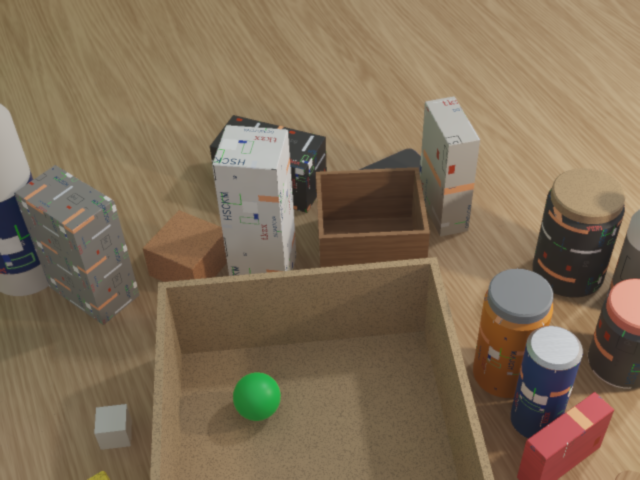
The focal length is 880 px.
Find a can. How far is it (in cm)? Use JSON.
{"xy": [545, 379], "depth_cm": 85.0}
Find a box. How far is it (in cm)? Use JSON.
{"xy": [185, 249], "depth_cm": 106.8}
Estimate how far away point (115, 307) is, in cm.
105.9
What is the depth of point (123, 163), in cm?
126.2
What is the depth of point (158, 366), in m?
0.865
